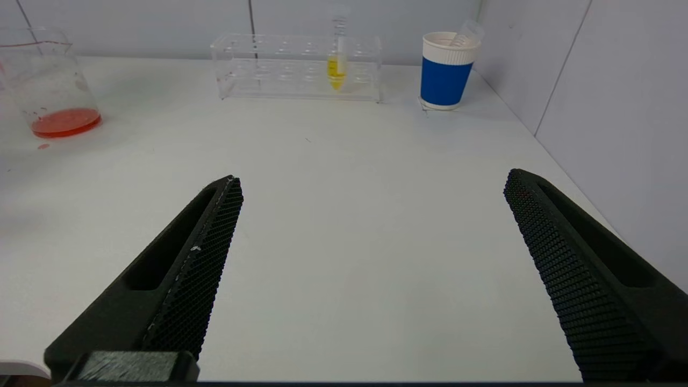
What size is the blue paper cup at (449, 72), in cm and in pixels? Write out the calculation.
Actual size ≈ 11.1 cm
Opposite edges: (448, 109), (452, 32)
Apparent size = √((452 - 448)² + (109 - 32)²) = 77 px
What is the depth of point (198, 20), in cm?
62.4
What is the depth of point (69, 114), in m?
0.409
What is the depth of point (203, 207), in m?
0.107
